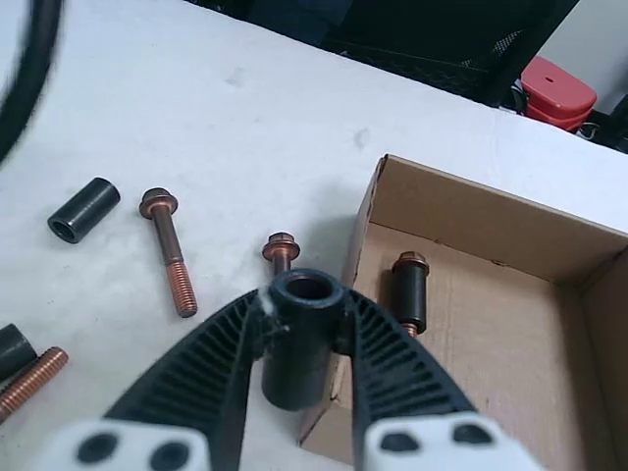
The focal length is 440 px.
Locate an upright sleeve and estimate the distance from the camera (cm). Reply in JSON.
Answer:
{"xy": [294, 358], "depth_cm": 12.6}

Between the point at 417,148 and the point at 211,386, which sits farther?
the point at 417,148

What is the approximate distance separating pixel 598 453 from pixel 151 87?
44.2 centimetres

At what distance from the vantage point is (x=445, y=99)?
529 mm

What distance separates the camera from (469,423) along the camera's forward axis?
0.080 m

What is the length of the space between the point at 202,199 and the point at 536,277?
26.7cm

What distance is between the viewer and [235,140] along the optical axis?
1.260 ft

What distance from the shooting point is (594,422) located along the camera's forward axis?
0.926 feet

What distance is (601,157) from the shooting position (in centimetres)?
52.7

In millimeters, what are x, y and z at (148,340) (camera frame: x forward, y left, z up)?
(244, 96, -57)

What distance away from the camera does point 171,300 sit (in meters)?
0.264

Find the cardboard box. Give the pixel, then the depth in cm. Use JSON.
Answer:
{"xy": [461, 221], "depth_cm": 32.7}

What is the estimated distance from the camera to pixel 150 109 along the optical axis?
1.260 ft

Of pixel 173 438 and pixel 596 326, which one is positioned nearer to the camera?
pixel 173 438

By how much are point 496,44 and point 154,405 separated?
0.796 m

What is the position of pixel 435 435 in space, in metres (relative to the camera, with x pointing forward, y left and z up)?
(0.077, -0.019, -0.034)

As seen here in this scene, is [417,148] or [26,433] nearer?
[26,433]

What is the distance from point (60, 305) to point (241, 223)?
12.4cm

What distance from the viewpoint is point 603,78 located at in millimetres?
1937
